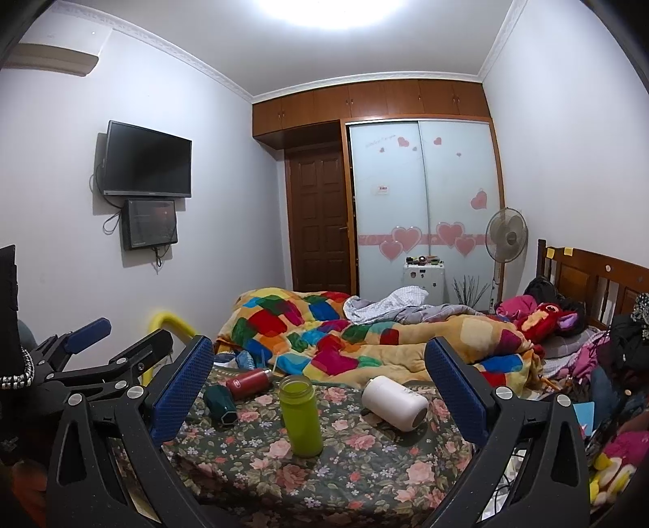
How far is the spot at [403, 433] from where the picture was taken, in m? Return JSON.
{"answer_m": 0.41}

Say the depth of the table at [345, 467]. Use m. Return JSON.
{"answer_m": 0.35}

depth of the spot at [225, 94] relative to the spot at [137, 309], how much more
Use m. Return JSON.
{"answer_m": 0.69}

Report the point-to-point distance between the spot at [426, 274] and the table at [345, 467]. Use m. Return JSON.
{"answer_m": 1.77}

